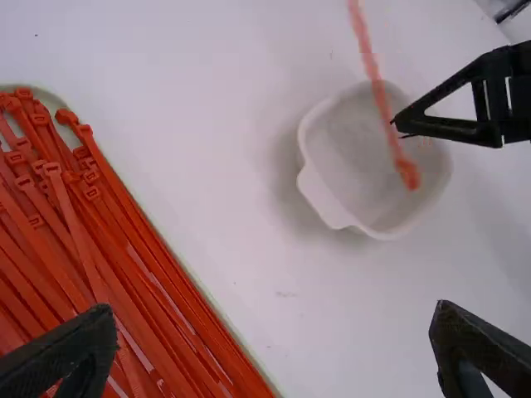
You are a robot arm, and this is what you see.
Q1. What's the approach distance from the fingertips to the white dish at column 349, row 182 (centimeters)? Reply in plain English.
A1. The gripper's remaining advance to be level with the white dish at column 349, row 182 is 24.6 cm.

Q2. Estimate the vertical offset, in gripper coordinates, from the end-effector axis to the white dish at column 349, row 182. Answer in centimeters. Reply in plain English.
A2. The up/down offset of the white dish at column 349, row 182 from the tool axis, in the end effector's frame, is 5.9 cm down.

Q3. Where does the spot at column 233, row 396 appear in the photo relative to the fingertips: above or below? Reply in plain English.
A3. In the photo, the spot at column 233, row 396 is below the fingertips.

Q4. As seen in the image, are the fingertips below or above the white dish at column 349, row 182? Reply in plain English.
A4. The fingertips appear below the white dish at column 349, row 182 in the image.

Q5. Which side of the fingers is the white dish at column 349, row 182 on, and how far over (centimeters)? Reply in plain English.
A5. The lateral shift required before the jaws line up with the white dish at column 349, row 182 is 8.1 cm to the right.

